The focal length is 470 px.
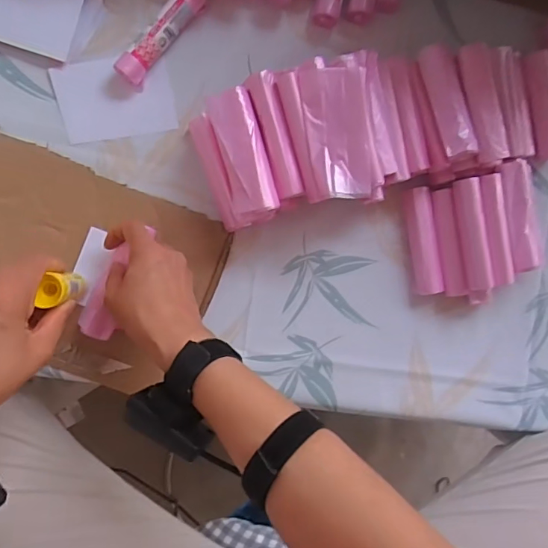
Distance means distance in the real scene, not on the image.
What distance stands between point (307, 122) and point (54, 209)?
0.268 metres

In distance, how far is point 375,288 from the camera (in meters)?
0.537

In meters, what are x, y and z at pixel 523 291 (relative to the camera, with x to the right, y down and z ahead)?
(0.299, 0.021, 0.565)

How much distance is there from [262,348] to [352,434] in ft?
1.958

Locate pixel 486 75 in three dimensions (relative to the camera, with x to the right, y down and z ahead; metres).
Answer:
(0.227, -0.213, 0.503)

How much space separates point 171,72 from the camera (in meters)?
0.503

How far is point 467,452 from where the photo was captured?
1.038 metres

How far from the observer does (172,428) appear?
1.180 feet

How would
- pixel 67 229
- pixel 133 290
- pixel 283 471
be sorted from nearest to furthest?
pixel 283 471 → pixel 133 290 → pixel 67 229

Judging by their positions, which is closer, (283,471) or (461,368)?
(283,471)

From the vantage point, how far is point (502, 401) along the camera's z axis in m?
0.563

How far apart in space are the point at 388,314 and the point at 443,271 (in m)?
0.080

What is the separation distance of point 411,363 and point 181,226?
0.303 meters

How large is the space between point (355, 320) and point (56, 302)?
31.2 cm

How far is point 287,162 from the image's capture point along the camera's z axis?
455 mm

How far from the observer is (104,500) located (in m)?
0.477

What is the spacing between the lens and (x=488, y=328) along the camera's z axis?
0.560 meters

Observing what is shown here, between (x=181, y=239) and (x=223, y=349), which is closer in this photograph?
(x=223, y=349)

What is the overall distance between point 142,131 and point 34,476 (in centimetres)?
36.2

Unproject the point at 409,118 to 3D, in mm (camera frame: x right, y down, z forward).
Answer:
(143, -164, 497)

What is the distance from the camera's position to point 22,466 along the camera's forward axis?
45.7 cm

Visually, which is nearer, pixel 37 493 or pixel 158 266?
pixel 158 266

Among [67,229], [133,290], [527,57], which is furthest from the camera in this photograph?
[527,57]
